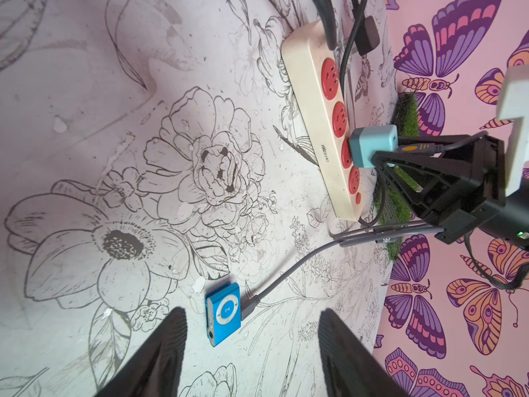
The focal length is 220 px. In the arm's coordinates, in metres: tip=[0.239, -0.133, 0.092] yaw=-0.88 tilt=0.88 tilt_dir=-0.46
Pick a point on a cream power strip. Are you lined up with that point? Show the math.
Cream power strip: at (308, 57)
Where the gripper would land, going straight down: (164, 261)
Offset right in the picture ≈ 0.127 m
Offset up in the picture ≈ 0.148 m
Picture right, in the arm's axes = (cos(yaw), sin(yaw)) = (cos(-0.88), sin(-0.88)) = (0.637, -0.771)
Picture up, in the arm's axes = (-sin(yaw), cos(yaw)) = (0.771, 0.637)
Move = offset right × picture right + offset up × picture up = 0.127 × (0.637, -0.771) + 0.148 × (0.771, 0.637) = (0.195, -0.004) m
New position = tip + move = (0.239, -0.133) + (0.195, -0.004) = (0.434, -0.137) m
Length of the move = √(0.195² + (-0.004)²) = 0.195 m
Lined up (within 0.02 m)? 0.195 ≥ 0.02, so no
